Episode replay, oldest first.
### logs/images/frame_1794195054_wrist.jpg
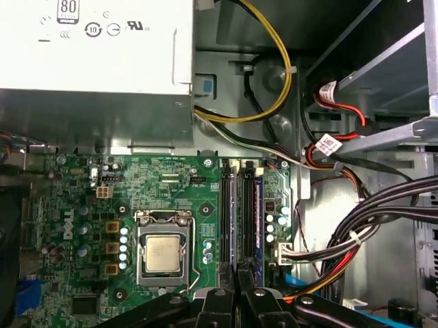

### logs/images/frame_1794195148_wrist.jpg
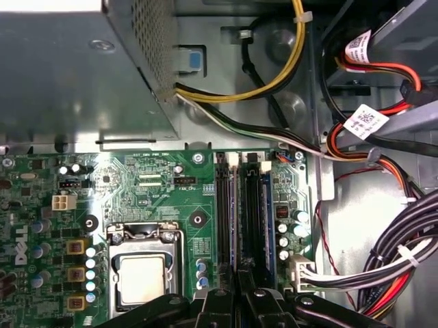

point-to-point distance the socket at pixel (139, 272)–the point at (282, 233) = 99 millimeters.
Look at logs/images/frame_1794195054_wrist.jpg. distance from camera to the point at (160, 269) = 236 millimeters.
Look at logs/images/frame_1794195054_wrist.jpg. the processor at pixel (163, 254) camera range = 237 millimeters.
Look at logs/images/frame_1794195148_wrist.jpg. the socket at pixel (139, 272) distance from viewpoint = 180 millimeters.
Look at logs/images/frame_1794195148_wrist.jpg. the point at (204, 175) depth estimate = 193 millimeters.
